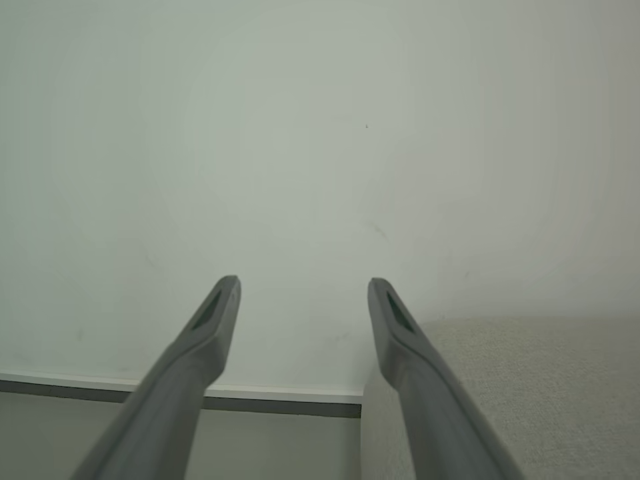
Query: Tell me: pixel x=346, y=370 or the seat at x=549, y=394, which is nearer the camera?
Result: The seat at x=549, y=394
Query: Tell me: pixel x=34, y=245 or pixel x=453, y=39, which is nearer the camera?
Result: Pixel x=453, y=39
Query: I want to know how far pixel x=566, y=226 is from the camera. A rough figure will do.
Result: 542mm
Query: How far back from the lens is pixel x=492, y=211? A rough figure will do.
Result: 544mm
Query: Please tell me the depth of pixel x=205, y=205 as seen from the camera. A rough figure will do.
Result: 573mm
Query: Camera distance of pixel x=413, y=249? A rough figure will do.
Result: 575mm
